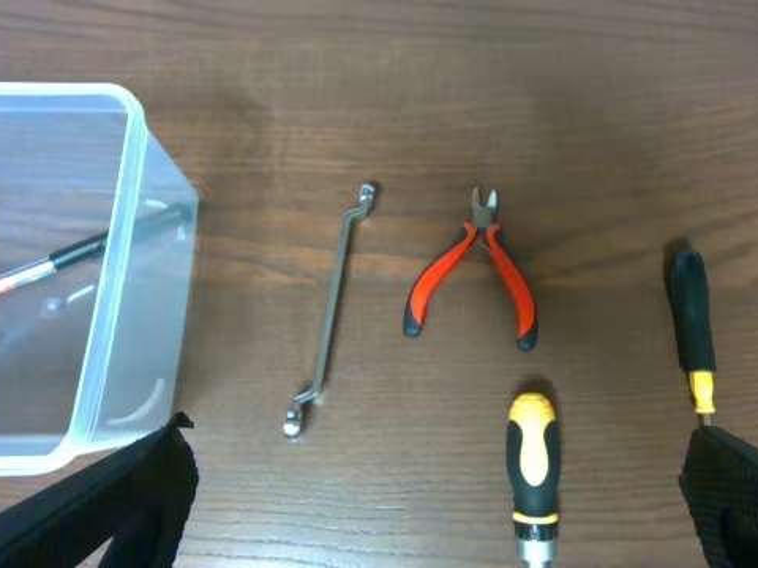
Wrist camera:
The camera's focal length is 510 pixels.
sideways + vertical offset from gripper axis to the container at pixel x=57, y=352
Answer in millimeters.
Move 234 millimeters left and 99 millimeters down.

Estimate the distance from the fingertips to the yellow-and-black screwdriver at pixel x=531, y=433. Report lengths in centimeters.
About 19.3 centimeters straight-line.

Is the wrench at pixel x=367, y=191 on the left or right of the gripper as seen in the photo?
For the wrench at pixel x=367, y=191, it's left.

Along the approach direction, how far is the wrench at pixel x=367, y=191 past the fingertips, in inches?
Around 10.3 inches forward.

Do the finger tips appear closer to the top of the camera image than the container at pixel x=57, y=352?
No.

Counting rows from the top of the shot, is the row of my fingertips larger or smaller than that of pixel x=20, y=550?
The row number is smaller for the fingertips.

